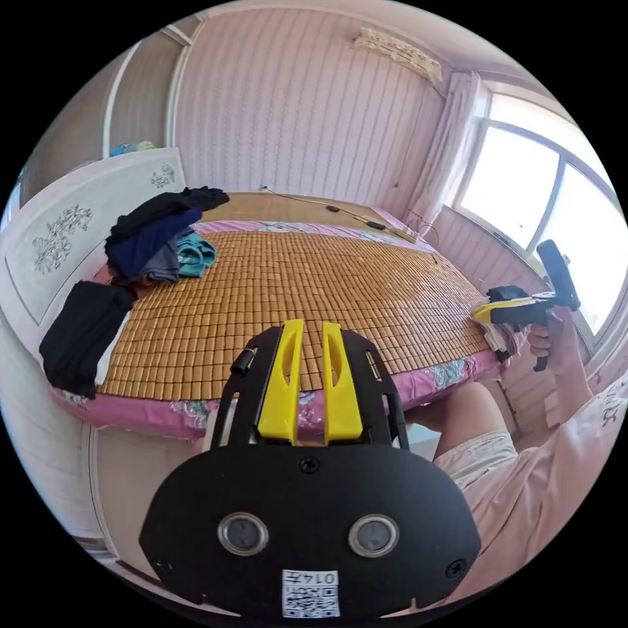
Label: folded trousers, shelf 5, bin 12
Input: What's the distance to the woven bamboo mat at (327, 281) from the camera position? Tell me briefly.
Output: Around 0.586 meters.
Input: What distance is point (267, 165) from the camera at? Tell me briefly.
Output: That's 1.324 meters.
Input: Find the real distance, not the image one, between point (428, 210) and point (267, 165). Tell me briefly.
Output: Best guess: 1.628 meters.
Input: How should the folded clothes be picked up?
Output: Gently, from underneath, keeping the folds.
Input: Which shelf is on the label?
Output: The label says shelf 5.
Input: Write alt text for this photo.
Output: A wrist camera view of a black and yellow gripper facing a bed with a tiled mat and piles of dark clothes.
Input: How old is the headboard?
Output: Can't tell from the photo.
